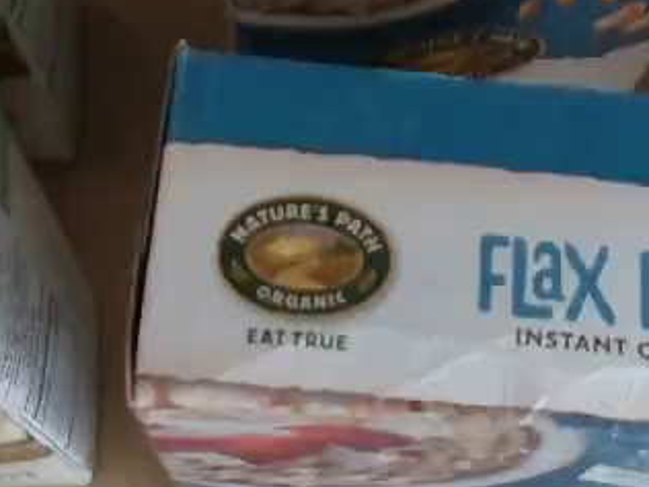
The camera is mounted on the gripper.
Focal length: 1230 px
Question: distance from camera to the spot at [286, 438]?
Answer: roughly 9.2in

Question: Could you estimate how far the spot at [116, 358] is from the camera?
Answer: roughly 16.0in

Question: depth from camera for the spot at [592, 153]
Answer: roughly 8.5in

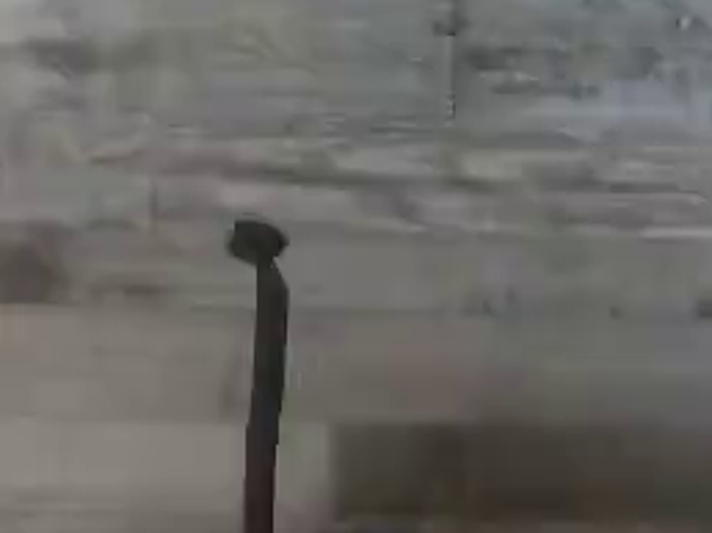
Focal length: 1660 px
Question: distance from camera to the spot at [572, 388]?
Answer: roughly 38.4in

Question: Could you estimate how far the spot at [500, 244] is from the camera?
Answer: roughly 38.8in

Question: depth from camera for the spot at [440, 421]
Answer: roughly 38.8in

